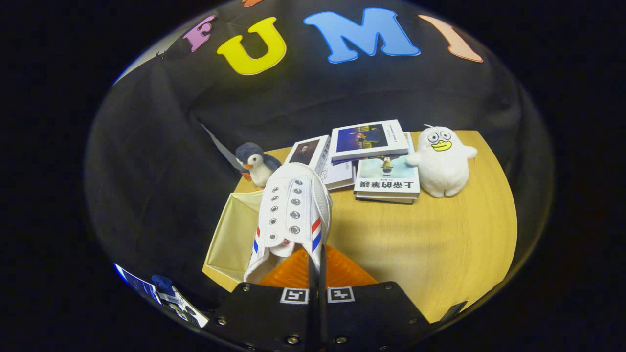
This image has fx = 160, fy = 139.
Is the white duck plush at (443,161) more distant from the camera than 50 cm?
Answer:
No
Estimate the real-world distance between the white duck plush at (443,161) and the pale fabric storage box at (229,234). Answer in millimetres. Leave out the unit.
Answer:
615
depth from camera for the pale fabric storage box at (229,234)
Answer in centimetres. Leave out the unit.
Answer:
40.7
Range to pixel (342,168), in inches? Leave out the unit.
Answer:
18.7
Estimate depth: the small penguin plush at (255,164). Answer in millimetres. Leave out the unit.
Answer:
523
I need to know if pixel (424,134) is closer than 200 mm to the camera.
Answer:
No
